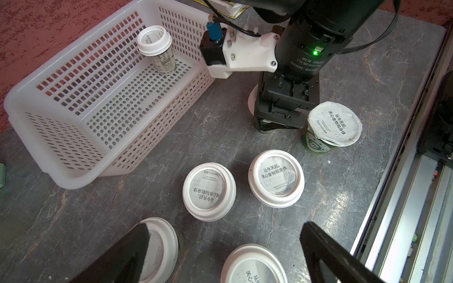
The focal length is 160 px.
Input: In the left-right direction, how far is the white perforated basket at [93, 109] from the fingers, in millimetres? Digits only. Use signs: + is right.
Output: -307
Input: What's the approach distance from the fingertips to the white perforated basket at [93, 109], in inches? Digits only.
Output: 12
